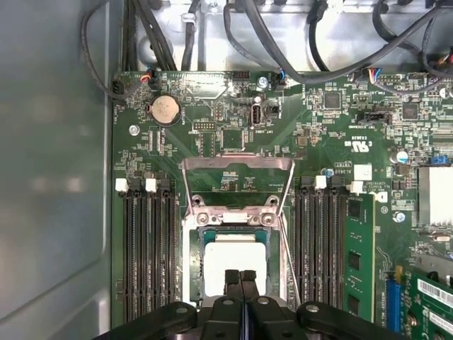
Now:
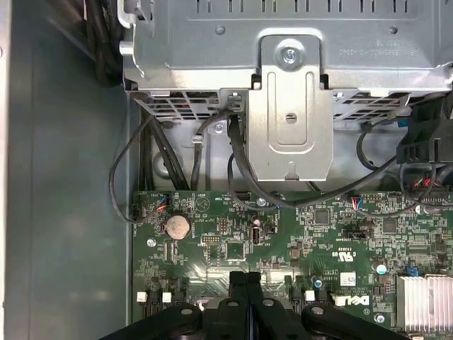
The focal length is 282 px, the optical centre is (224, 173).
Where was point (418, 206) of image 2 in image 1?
[443, 89]
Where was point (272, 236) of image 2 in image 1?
[275, 123]
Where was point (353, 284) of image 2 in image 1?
[369, 178]
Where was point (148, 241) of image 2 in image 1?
[131, 128]
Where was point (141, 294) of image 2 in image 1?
[120, 181]
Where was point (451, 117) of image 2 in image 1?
out of view
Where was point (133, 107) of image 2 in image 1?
out of view
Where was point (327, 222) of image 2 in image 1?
[338, 107]
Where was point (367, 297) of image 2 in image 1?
[384, 194]
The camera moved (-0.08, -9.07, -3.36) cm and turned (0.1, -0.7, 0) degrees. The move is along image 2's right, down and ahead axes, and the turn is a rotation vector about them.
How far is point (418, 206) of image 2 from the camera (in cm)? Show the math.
In image 1: (443, 89)
Lens distortion: small
Without the rotation = (443, 89) rotated by (-0.1, 0.7, 0) degrees = (448, 89)
Shift in y = 89 - 206 = -117 px
Pixels from centre = 89 - 173 = -84 px
Depth = (focal length × move down - pixels from centre × move ahead) / shift = (282 × (-9.07) - (-84) × (-3.36)) / (-117) = (-2557.74 - 282.24) / (-117) = -2839.98 / (-117) = 24.3 cm
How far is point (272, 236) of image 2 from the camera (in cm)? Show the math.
In image 1: (275, 123)
Lens distortion: small
Without the rotation = (275, 123) rotated by (-0.1, 0.7, 0) degrees = (279, 123)
Shift in y = 123 - 236 = -113 px
Pixels from centre = 123 - 173 = -50 px
Depth = (focal length × move down - pixels from centre × move ahead) / shift = (282 × (-9.07) - (-50) × (-3.36)) / (-113) = (-2557.74 - 168) / (-113) = -2725.74 / (-113) = 24.1 cm
